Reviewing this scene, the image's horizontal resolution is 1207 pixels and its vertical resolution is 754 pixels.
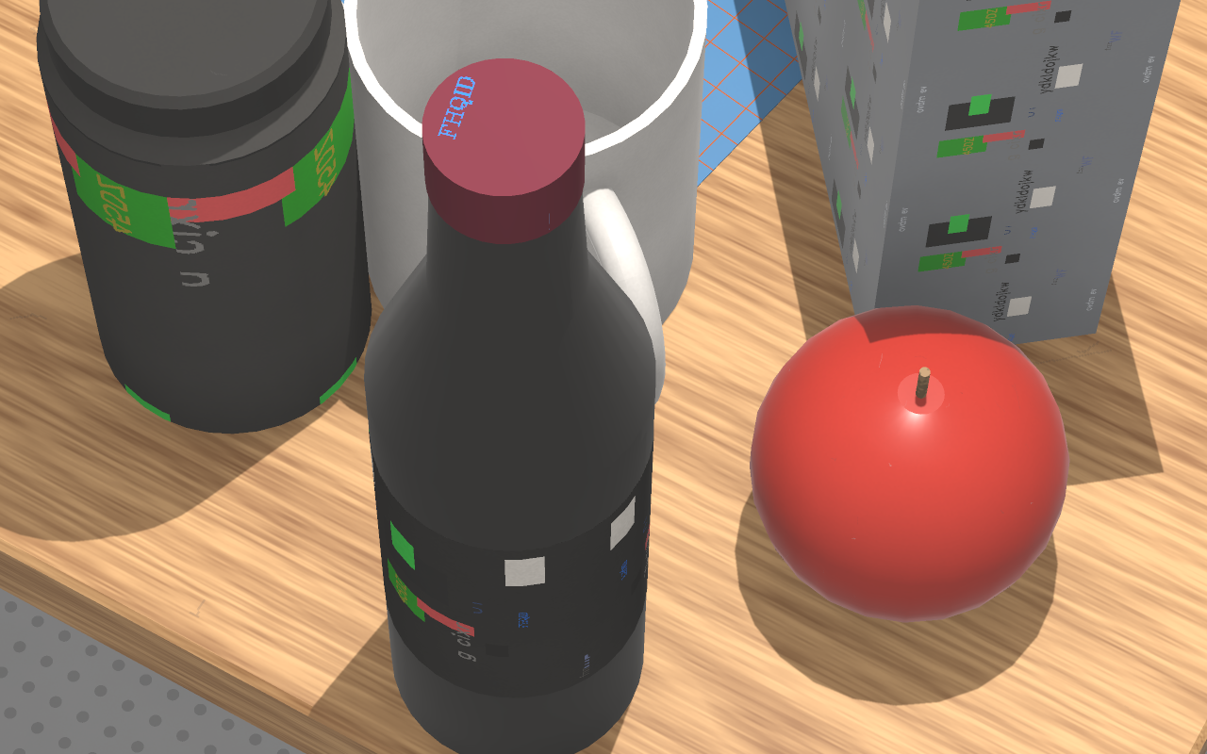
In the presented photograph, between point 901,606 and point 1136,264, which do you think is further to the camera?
point 1136,264

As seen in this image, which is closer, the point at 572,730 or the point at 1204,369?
the point at 572,730

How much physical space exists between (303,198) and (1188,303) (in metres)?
0.238

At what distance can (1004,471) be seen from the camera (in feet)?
2.761

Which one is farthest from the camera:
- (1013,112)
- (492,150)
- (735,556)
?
(735,556)

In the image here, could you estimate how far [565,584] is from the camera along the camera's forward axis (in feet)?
2.593

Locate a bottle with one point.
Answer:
(511, 434)

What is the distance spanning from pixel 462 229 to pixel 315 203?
15.0 centimetres

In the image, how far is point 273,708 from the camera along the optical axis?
0.888 meters

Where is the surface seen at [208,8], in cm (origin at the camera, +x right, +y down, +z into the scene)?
(-8.4, -7.9, 79.4)

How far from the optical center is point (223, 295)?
848 millimetres

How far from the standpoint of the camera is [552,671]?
827 millimetres

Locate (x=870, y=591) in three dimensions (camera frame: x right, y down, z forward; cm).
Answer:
(6.1, 4.9, 85.1)

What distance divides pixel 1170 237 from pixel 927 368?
13.4cm

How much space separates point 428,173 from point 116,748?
94.2 cm

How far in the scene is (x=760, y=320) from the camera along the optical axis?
3.051 ft

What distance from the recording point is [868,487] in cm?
83.8

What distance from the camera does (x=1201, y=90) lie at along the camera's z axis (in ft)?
3.162
